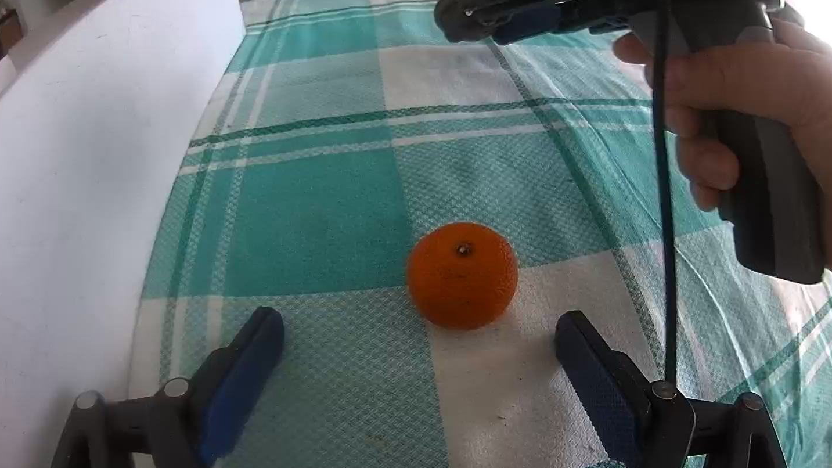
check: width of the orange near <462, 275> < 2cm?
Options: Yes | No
No
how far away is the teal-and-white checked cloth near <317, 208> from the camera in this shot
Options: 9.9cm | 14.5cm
14.5cm
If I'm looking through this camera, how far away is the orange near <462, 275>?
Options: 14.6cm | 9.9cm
9.9cm
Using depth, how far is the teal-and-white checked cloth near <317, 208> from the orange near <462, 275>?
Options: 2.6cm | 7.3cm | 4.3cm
7.3cm
